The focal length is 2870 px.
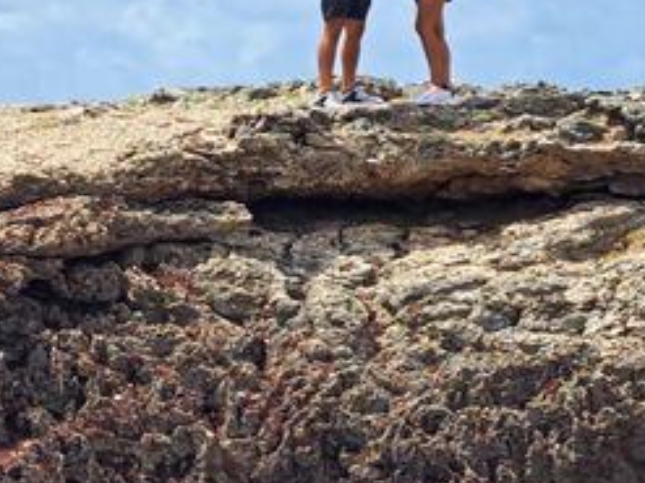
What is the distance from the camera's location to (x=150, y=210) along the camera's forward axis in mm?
22912

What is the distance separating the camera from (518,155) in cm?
2310

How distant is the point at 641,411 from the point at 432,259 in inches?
91.7

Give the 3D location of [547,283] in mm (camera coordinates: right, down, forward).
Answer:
(1735, 322, 22229)

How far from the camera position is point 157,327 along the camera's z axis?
22.1 m

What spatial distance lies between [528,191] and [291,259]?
2083 millimetres

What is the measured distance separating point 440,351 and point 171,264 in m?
2.33

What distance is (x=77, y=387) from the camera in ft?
71.2

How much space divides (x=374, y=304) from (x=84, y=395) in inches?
94.1

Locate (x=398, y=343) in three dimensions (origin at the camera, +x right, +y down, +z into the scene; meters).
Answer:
(0.58, 0.78, 21.96)

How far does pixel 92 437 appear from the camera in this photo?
21320 millimetres

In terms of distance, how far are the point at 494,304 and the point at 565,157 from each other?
65.2 inches

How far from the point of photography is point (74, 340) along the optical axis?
2194cm

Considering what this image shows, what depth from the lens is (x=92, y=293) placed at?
73.0 ft

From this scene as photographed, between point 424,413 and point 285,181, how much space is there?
2.68 m

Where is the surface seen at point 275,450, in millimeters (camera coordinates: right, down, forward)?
(-350, 1553, 21411)

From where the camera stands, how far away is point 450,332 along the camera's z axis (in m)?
21.9

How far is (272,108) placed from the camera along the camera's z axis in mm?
24448
